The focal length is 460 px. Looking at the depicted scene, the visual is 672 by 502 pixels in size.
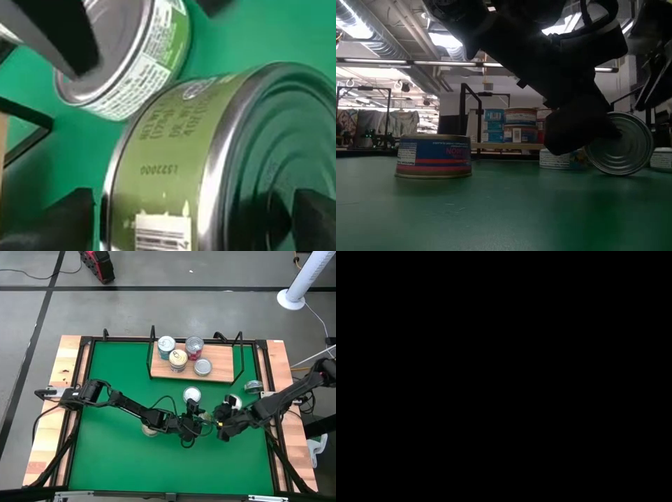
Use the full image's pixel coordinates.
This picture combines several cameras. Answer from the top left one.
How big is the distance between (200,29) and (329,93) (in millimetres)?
130

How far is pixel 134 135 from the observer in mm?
109

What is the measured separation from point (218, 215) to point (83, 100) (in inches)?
6.58

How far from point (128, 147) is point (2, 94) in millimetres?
350

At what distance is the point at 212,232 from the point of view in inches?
3.40

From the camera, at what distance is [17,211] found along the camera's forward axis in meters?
0.327

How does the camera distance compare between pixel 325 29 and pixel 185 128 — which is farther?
pixel 325 29

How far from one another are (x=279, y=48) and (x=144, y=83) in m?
0.070

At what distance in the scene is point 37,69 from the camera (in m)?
0.385

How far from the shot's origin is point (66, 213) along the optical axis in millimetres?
86

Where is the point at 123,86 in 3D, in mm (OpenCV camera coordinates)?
(-23, -20, 228)

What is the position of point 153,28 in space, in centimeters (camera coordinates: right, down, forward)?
(-0.7, -4.8, 22.4)

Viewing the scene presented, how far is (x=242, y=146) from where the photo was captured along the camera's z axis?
0.093m

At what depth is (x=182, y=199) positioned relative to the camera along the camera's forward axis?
9.1 centimetres

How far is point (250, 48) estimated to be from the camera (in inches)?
8.21
